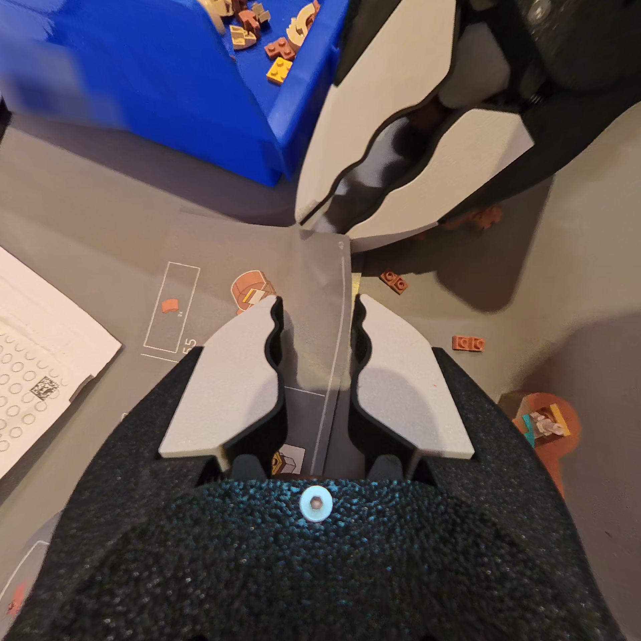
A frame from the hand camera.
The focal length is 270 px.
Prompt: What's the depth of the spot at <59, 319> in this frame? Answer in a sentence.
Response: I'd say 169mm.

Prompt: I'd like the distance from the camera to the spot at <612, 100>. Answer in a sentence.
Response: It's 91mm away.

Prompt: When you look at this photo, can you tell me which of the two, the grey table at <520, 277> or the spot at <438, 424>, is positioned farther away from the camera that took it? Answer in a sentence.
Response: That would be the grey table at <520, 277>.

